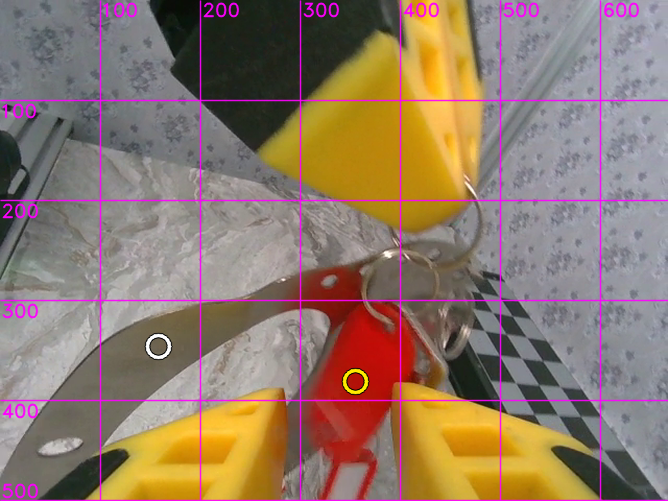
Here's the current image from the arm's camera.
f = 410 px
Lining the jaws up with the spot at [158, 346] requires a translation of 4 cm left and 1 cm up.
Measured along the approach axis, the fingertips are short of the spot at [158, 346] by 1 cm.
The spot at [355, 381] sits 1 cm from the gripper's fingertips.
